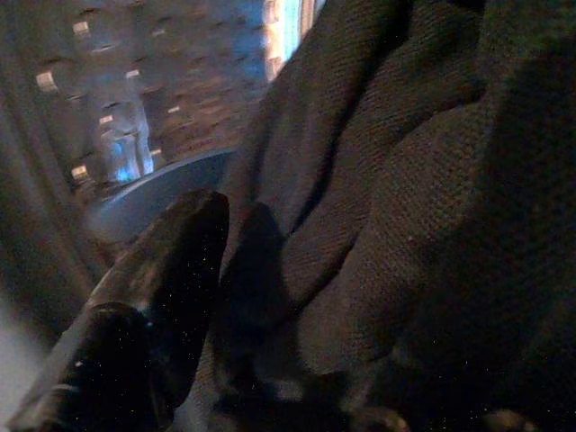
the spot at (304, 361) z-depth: 7.8 centimeters
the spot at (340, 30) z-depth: 6.7 centimeters
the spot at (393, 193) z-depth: 6.1 centimeters
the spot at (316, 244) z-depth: 7.9 centimeters
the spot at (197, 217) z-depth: 8.2 centimeters
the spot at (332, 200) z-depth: 7.7 centimeters
